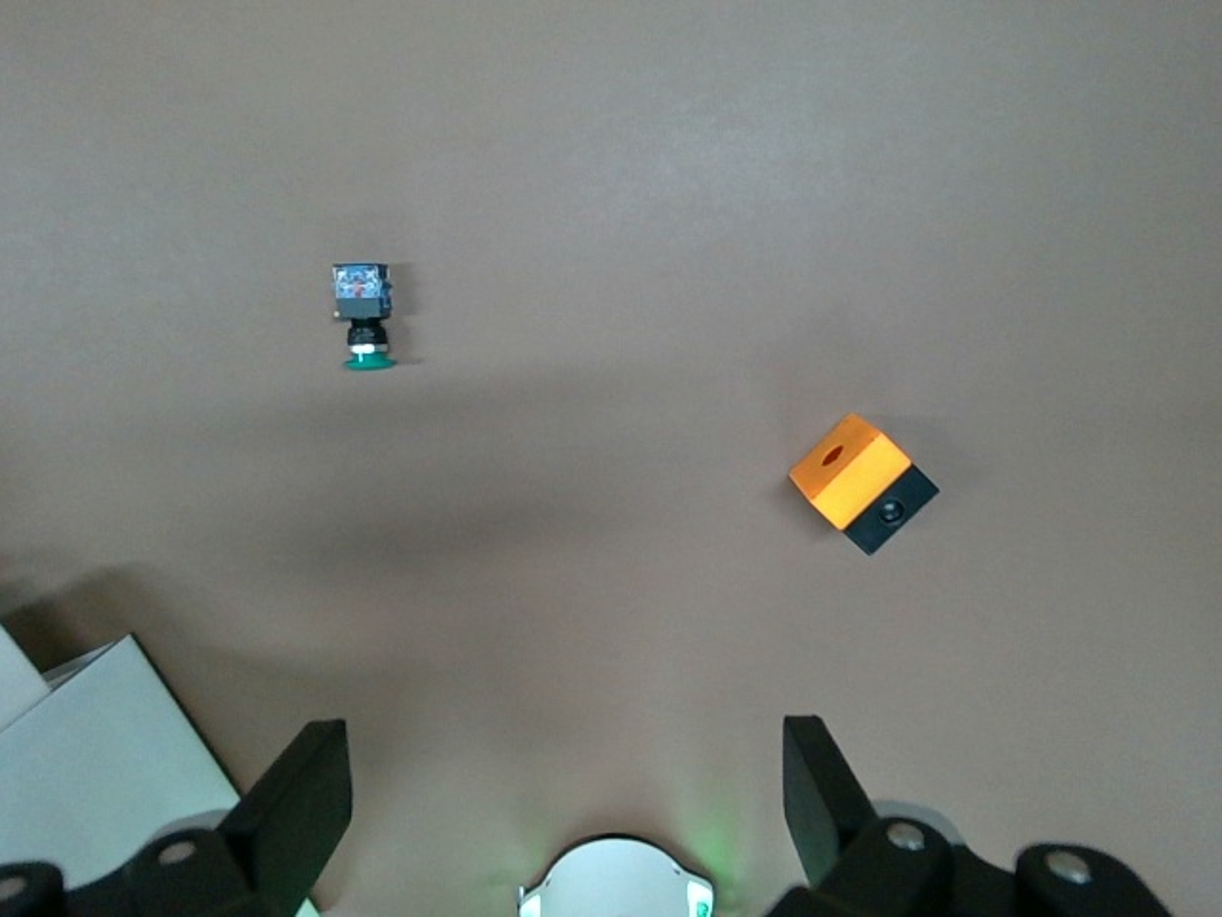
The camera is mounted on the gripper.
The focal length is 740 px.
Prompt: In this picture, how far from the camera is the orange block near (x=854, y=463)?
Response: Roughly 53.2cm.

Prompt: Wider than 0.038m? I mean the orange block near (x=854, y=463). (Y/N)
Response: Y.

